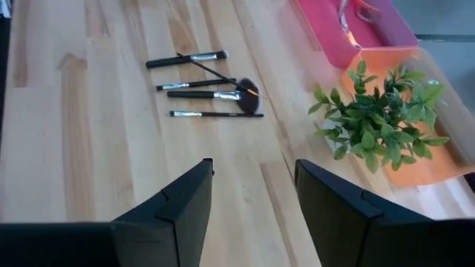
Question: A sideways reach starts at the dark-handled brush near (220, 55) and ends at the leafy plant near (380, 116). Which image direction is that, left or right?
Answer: right

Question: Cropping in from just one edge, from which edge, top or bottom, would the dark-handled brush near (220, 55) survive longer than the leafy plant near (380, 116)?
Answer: bottom

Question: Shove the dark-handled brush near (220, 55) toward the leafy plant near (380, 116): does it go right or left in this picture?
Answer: right

